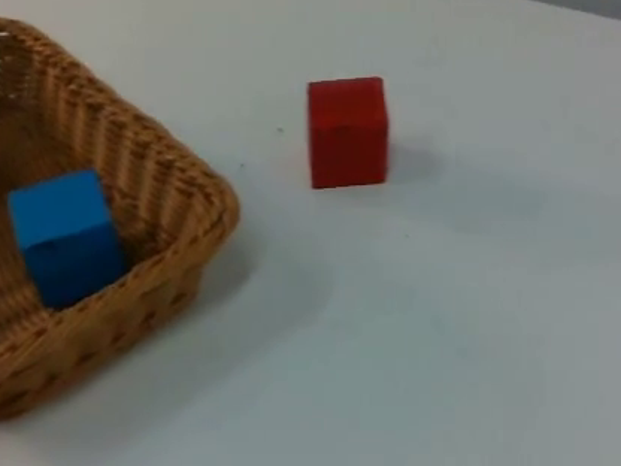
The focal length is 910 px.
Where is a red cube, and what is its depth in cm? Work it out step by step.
Pixel: (345, 108)
Edge pixels: (347, 80), (349, 184)
Size in pixels = sqrt((349 - 347)^2 + (184 - 80)^2) = 104 px
True size: about 6.5 cm
Distance = focal length * true size / size in pixels = 910 * 6.5 / 104 = 56.9 cm
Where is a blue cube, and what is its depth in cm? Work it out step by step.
Pixel: (67, 239)
Edge pixels: (22, 255), (112, 225)
Size in pixels = sqrt((112 - 22)^2 + (255 - 225)^2) = 95 px
True size: about 4.9 cm
Distance = focal length * true size / size in pixels = 910 * 4.9 / 95 = 46.9 cm
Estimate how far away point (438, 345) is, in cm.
50.0
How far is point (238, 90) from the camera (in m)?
0.668
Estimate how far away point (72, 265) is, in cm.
49.9
